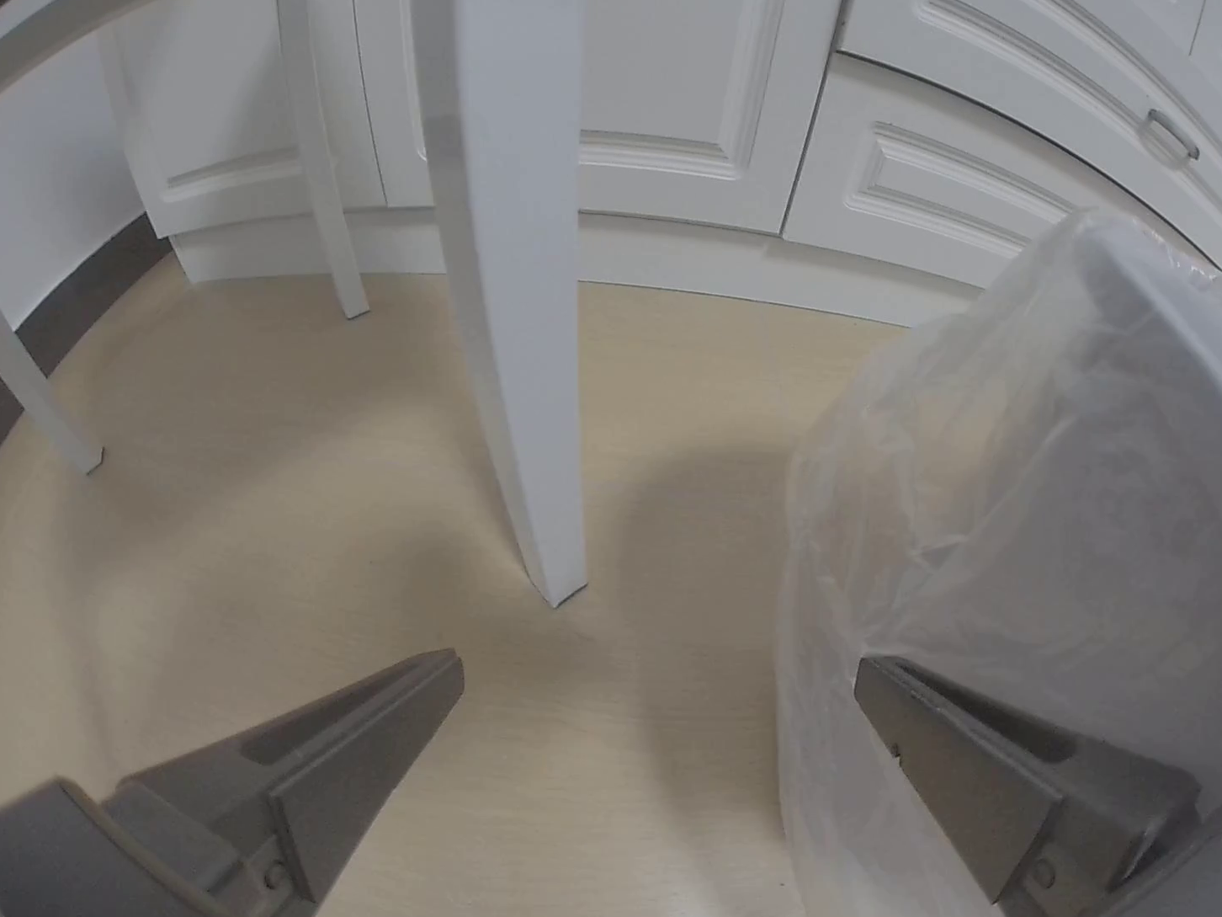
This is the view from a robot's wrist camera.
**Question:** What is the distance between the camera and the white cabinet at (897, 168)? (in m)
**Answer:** 0.335

